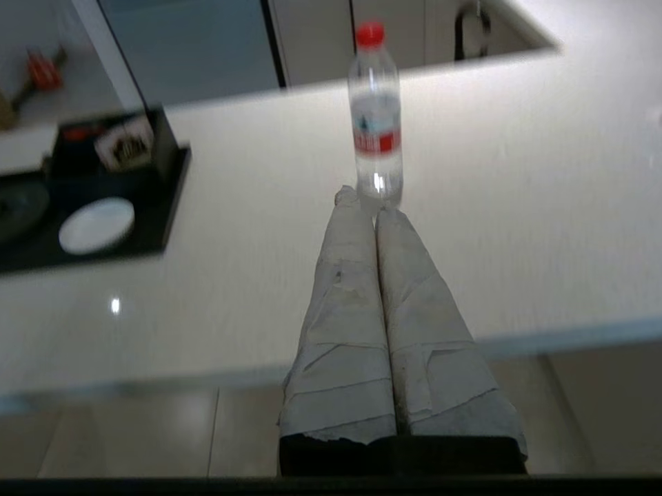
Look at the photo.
Q: Tell me the distance between the camera and the bottle near <376, 124>. Answer in cm.
A: 53.5
Q: Is it the case that the surface at <565, 30> lies farther from the camera than the surface at <452, 176>? Answer yes or no.
A: yes
Q: Which has the larger distance to the camera, the surface at <144, 331> or the surface at <596, 327>?
A: surface at <144, 331>
Q: Camera-to-surface at <25, 470> range? Answer in cm.
A: 124.9
Q: I'd like the distance from the camera to the surface at <510, 164>. Answer in cm.
A: 61.1
Q: does the surface at <5, 40> exceed 580 cm in distance from the camera
Answer yes or no.
A: no
Q: Roughly how far is the surface at <5, 40> from the bottle near <376, 124> in the actual scene? Answer in cm.
A: 325.3
